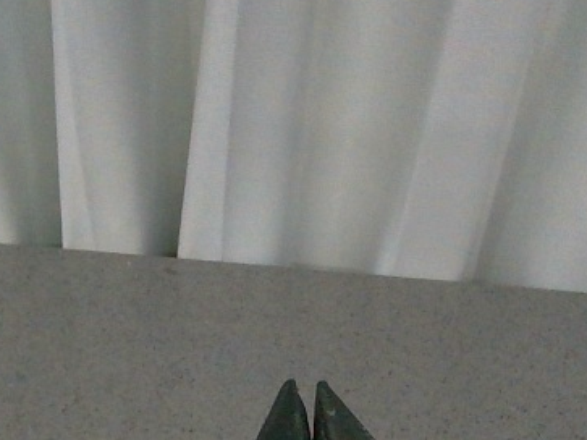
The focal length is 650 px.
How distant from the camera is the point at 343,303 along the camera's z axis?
0.600 meters

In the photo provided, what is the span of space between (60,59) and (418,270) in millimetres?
381

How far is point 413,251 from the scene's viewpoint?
24.91 inches

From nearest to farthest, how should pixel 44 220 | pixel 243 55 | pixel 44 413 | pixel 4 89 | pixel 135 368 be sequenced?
pixel 44 413, pixel 135 368, pixel 243 55, pixel 4 89, pixel 44 220

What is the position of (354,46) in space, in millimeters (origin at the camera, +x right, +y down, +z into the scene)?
(50, -142, 551)

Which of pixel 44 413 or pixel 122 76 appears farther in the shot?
pixel 122 76

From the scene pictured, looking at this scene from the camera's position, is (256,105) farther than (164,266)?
No

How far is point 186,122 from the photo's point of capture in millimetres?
604

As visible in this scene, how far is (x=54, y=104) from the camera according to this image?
59.5 cm

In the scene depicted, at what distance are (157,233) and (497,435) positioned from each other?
36.6 cm

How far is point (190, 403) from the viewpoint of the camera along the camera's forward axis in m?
0.463

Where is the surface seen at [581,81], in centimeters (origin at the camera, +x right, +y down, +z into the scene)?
(23.3, -11.1, 55.5)

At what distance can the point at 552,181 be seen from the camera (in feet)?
1.971

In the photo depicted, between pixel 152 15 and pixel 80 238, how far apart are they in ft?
0.767

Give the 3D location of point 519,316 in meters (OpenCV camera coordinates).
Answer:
(0.205, 0.089, 0.602)

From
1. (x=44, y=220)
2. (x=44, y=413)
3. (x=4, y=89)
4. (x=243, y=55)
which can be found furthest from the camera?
(x=44, y=220)

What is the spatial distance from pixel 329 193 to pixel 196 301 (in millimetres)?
161

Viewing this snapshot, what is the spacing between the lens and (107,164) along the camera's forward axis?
1.941ft

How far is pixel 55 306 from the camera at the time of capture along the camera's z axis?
55.9 cm

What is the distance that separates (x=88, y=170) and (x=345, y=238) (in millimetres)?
256

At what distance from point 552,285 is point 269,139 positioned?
31.5cm

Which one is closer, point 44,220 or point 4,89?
point 4,89

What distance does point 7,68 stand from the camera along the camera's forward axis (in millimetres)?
575
